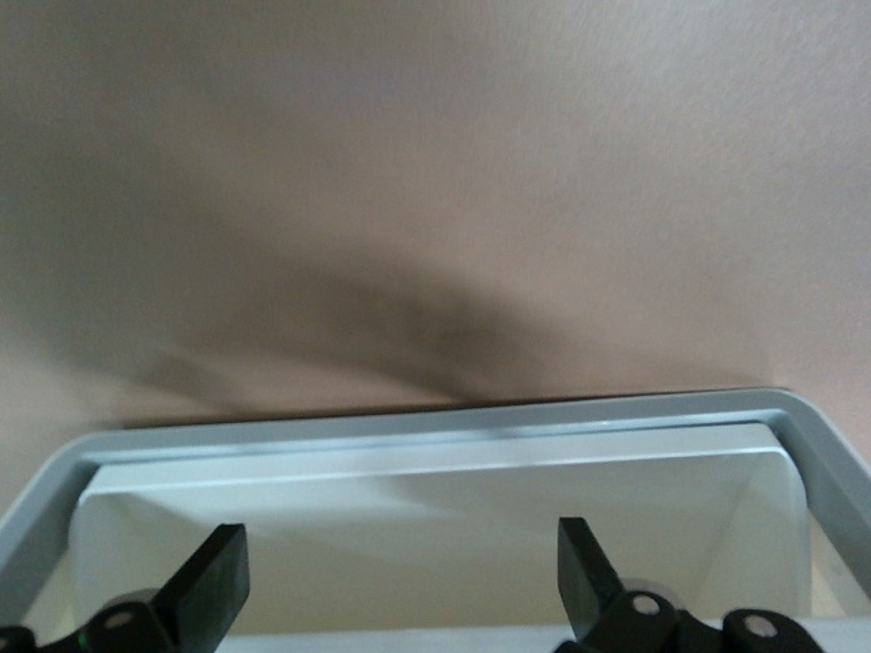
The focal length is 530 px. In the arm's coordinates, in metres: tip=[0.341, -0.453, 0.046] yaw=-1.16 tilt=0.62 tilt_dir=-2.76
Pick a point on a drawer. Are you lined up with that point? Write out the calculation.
Drawer: at (451, 497)
Spot straight below the gripper: (410, 465)
Offset right in the picture ≈ 0.013 m
Offset up in the picture ≈ -0.018 m
Picture right, in the arm's axes = (cos(yaw), sin(yaw)) = (cos(-1.16), sin(-1.16)) = (0.399, -0.917)
Picture up, in the arm's axes = (-sin(yaw), cos(yaw)) = (0.917, 0.399)
Move = offset right * picture right + offset up * picture up = 0.013 * (0.399, -0.917) + (-0.018) * (0.917, 0.399) = (-0.011, -0.019) m
Goal = tip + move = (0.341, -0.453) + (-0.011, -0.019) = (0.330, -0.472) m
Length of the move = sqrt((-0.011)^2 + (-0.019)^2) = 0.022 m
Lined up (within 0.02 m)? 0.022 >= 0.02, so no
